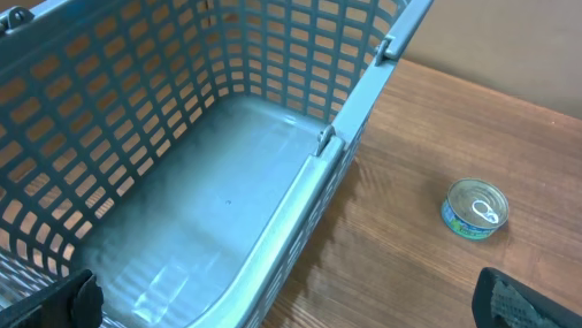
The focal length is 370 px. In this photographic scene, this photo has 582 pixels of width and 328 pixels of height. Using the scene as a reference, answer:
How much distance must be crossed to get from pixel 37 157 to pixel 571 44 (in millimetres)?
724

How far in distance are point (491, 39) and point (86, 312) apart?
70.0 cm

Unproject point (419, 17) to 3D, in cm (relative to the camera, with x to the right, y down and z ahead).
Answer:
(10.1, -11.6, 29.2)

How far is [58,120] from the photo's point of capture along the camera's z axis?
14.07 inches

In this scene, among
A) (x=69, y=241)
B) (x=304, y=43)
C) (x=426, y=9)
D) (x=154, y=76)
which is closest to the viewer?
(x=426, y=9)

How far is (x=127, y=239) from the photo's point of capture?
0.449 metres

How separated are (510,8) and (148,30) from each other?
53.4 centimetres

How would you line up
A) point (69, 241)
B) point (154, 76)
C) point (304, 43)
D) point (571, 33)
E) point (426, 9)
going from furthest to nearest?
point (571, 33)
point (304, 43)
point (154, 76)
point (69, 241)
point (426, 9)

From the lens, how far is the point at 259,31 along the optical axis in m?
0.504

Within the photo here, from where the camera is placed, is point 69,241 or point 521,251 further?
point 521,251

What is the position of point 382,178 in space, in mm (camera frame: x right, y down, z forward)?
(132, 21, 540)

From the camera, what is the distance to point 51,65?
33.4cm

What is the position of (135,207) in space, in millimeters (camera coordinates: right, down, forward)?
(-199, 56, 473)

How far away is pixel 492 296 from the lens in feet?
0.285

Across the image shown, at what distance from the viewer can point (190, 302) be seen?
40.9 cm

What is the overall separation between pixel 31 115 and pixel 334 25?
13.03 inches

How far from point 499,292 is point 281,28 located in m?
0.454

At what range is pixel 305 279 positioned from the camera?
0.450m

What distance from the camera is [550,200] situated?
0.519 meters

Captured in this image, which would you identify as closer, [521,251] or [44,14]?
[44,14]

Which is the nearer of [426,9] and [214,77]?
[426,9]

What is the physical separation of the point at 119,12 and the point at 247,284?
33.7cm

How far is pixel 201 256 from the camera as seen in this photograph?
0.440m
